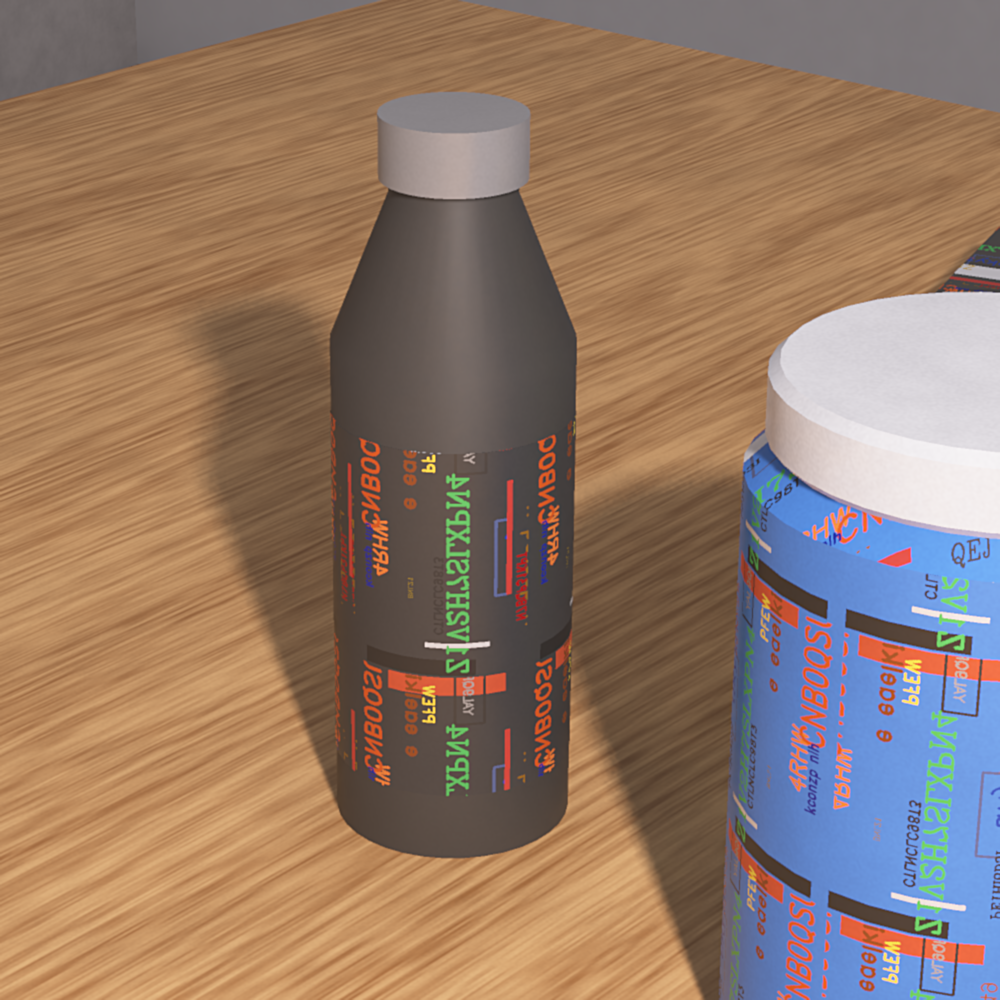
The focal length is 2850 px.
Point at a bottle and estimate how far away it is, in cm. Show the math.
Pixel: (453, 495)
Edge pixels: (453, 92), (453, 857)
Size in the image = 857 - 92 = 765 px
True size ≈ 15.8 cm
Distance = focal length * true size / size in the image = 2850 * 15.8 / 765 = 58.9 cm
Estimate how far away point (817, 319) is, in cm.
50.7
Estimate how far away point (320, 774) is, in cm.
62.8
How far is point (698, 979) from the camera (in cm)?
55.4
